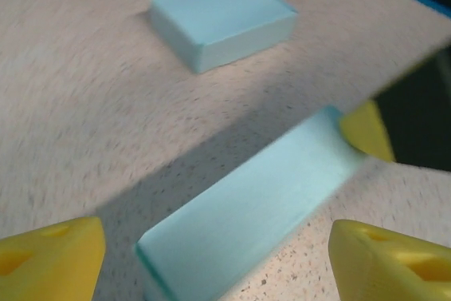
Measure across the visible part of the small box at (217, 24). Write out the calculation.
Actual size ≈ 16.5 cm
Endpoints: (163, 39), (289, 5)
Apparent size = sqrt((289 - 163)^2 + (39 - 5)^2) = 131 px
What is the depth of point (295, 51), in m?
0.406
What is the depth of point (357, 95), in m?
0.368
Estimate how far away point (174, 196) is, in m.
0.262
